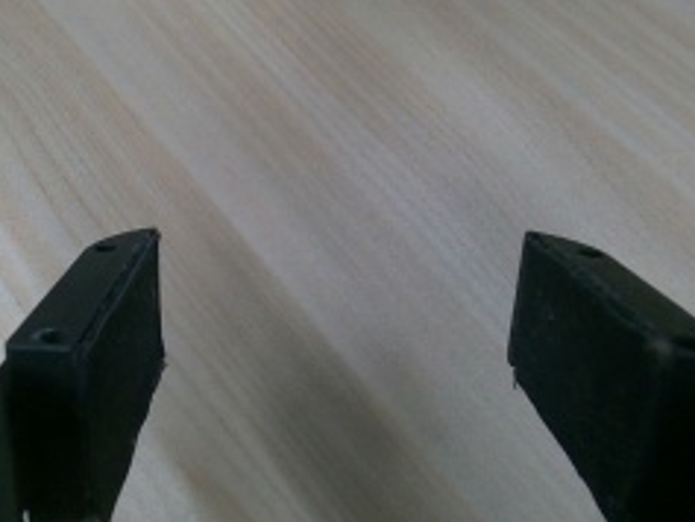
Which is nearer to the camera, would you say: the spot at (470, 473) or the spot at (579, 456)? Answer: the spot at (579, 456)
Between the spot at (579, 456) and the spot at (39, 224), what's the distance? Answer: around 11.4 cm
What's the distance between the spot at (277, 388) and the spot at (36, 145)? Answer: around 7.8 cm
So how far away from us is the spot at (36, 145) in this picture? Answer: around 14.0 cm
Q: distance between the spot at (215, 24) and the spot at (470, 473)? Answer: around 11.8 cm
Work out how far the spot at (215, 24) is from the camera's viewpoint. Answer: around 15.3 cm
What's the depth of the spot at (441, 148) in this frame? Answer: around 15.2 cm
